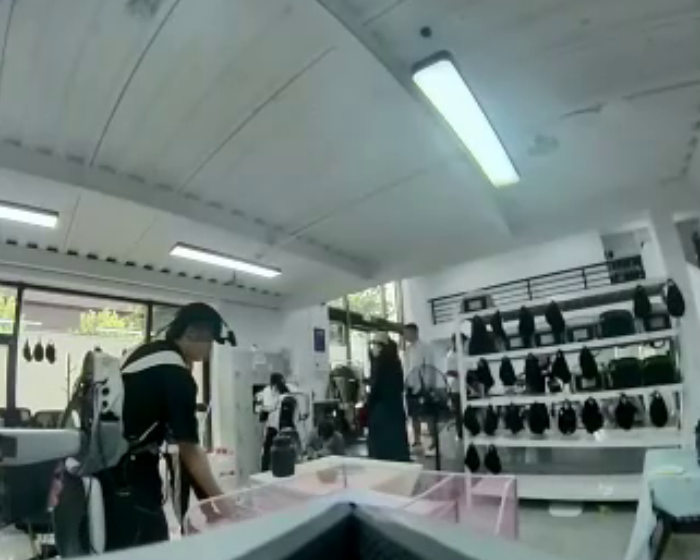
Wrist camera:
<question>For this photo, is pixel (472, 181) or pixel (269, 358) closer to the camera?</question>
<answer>pixel (472, 181)</answer>
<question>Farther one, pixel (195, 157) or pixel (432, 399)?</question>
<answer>pixel (432, 399)</answer>
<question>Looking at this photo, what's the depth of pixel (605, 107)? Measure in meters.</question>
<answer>approx. 1.81 m</answer>
